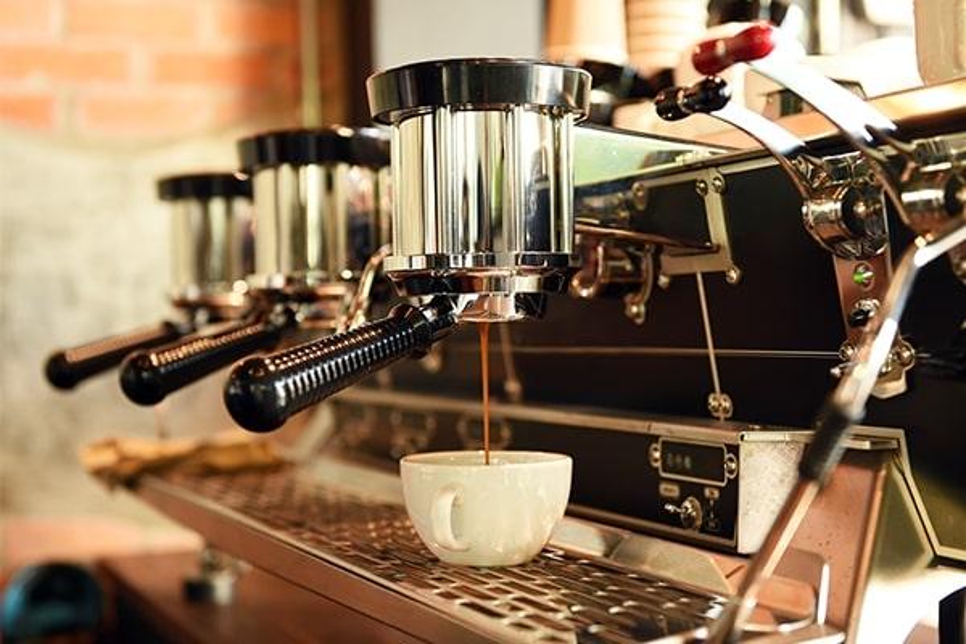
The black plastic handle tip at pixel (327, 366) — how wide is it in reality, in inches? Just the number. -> 1.0
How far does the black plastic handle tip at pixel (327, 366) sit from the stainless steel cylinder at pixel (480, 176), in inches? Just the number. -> 5.1
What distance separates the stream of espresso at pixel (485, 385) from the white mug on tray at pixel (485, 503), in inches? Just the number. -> 3.1
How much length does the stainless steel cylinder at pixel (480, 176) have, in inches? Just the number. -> 5.2
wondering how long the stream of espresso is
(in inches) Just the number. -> 3.1
